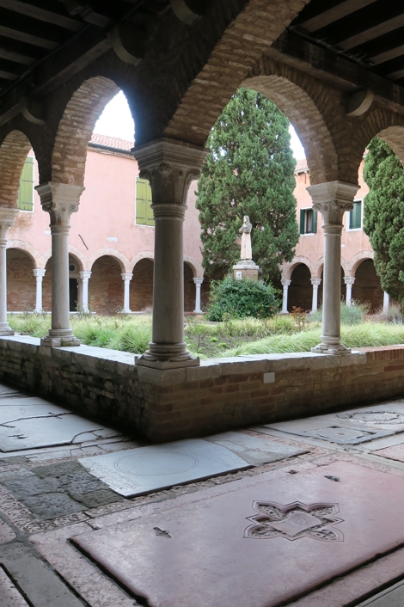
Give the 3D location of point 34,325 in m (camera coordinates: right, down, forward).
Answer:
(-3.15, 0.42, 10.20)

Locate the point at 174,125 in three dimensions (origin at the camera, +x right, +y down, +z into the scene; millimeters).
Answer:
(-227, -1461, 4439)

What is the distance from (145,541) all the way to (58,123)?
5002mm

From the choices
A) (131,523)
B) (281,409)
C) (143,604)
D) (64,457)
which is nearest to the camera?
(143,604)

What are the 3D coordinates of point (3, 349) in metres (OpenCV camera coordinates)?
(-2.81, 0.65, 7.66)

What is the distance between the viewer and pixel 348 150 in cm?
617

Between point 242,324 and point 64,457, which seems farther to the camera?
point 242,324

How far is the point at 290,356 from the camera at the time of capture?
5.61m

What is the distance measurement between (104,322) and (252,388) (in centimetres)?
512

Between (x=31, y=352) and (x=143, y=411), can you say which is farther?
(x=31, y=352)

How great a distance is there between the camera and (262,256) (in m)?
17.4

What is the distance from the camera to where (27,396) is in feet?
21.2

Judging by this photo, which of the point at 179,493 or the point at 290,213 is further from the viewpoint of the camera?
the point at 290,213

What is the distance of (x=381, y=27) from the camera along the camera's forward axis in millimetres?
4954

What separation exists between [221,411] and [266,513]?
6.27 feet

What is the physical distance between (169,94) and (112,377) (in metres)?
2.58

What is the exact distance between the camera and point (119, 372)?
4993mm

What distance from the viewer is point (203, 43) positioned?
397cm

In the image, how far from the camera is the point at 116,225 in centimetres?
2088

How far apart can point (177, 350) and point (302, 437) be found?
53.4 inches

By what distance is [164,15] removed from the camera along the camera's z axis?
4.42 metres

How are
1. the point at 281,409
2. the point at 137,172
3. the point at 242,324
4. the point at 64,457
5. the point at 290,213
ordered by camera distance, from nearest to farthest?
the point at 64,457, the point at 281,409, the point at 242,324, the point at 290,213, the point at 137,172

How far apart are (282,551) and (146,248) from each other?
1952 cm
